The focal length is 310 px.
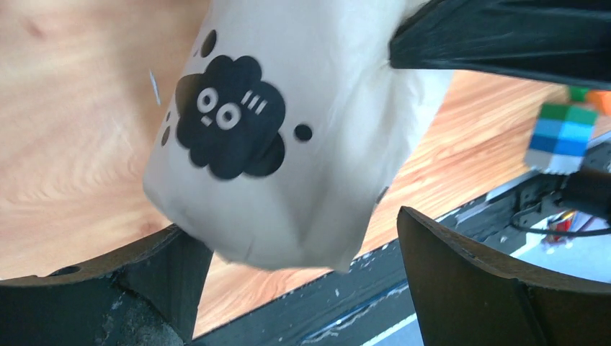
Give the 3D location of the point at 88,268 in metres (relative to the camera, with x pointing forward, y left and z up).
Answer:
(0.074, 0.053, -0.022)

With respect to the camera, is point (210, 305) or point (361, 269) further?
point (361, 269)

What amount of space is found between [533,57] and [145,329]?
0.496 feet

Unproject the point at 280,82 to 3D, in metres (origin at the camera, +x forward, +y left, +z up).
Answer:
(0.104, 0.010, 0.031)

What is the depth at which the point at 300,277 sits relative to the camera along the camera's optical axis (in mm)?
307

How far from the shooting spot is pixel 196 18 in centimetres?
20.8

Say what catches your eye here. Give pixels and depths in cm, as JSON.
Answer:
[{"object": "roll", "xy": [288, 143], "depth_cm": 10.6}]

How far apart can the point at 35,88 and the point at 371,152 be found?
0.207 meters

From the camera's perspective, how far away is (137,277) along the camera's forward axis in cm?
7.6

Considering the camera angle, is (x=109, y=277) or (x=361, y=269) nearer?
(x=109, y=277)

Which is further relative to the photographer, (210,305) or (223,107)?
(210,305)

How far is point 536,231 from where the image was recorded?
1.421 ft

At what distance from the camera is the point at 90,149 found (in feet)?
0.676

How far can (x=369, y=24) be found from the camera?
0.107 m

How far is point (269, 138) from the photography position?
4.13 inches

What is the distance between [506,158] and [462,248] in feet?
1.147

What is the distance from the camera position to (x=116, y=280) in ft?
0.222

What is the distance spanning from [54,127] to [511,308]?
0.820 feet
